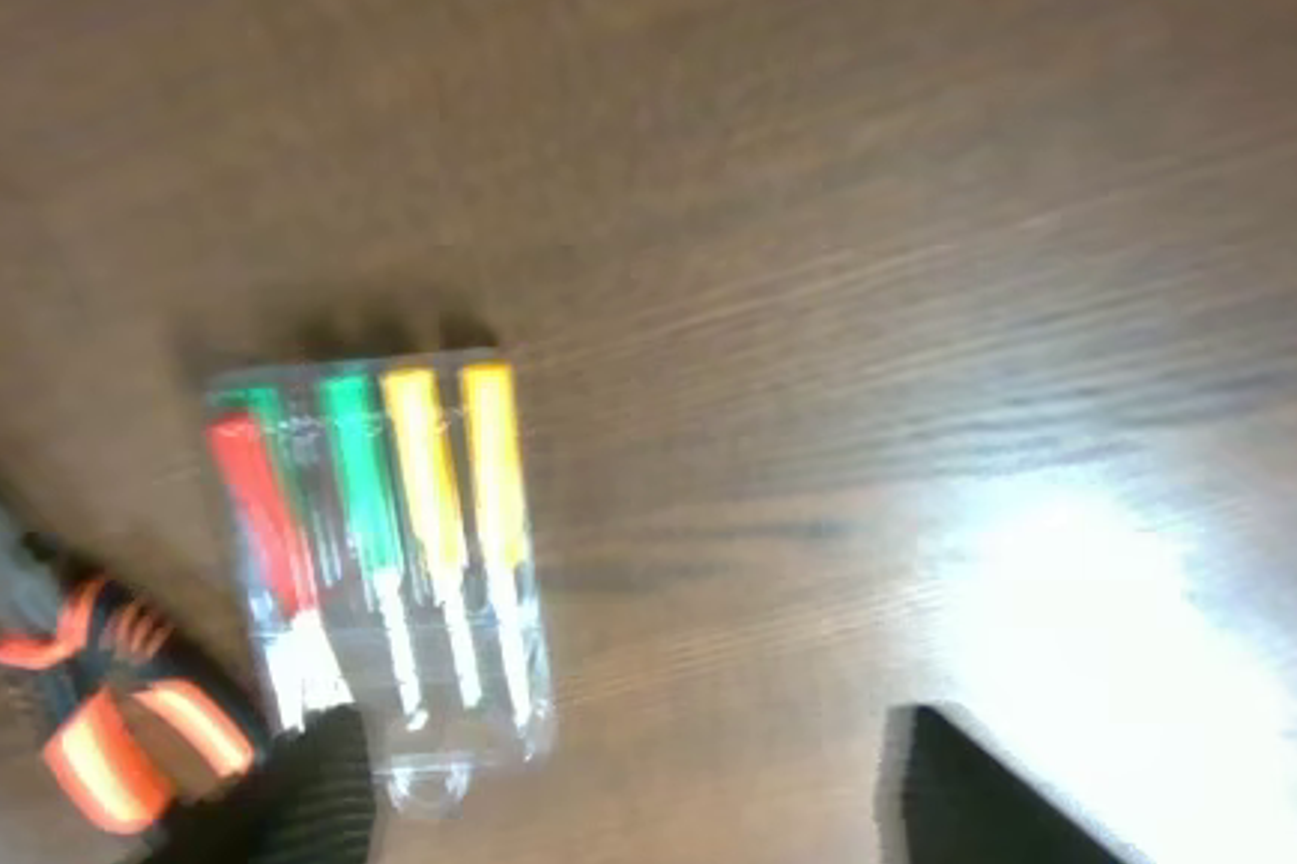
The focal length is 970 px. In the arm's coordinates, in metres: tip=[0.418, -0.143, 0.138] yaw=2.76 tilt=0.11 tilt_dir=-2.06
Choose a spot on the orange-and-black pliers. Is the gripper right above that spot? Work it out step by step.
Orange-and-black pliers: at (88, 641)
Going straight down, the gripper lands at: (618, 346)
Offset right in the picture ≈ -0.139 m
Offset up in the picture ≈ -0.078 m
Picture right, in the arm's axes = (cos(yaw), sin(yaw)) = (cos(2.76), sin(2.76)) = (-0.928, 0.372)
Picture up, in the arm's axes = (-sin(yaw), cos(yaw)) = (-0.372, -0.928)
Move = offset right * picture right + offset up * picture up = -0.139 * (-0.928, 0.372) + (-0.078) * (-0.372, -0.928) = (0.158, 0.021) m
New position = tip + move = (0.418, -0.143) + (0.158, 0.021) = (0.576, -0.122) m
Distance to move = sqrt(0.158^2 + 0.021^2) = 0.159 m
Lined up (within 0.02 m)? 0.159 >= 0.02, so no
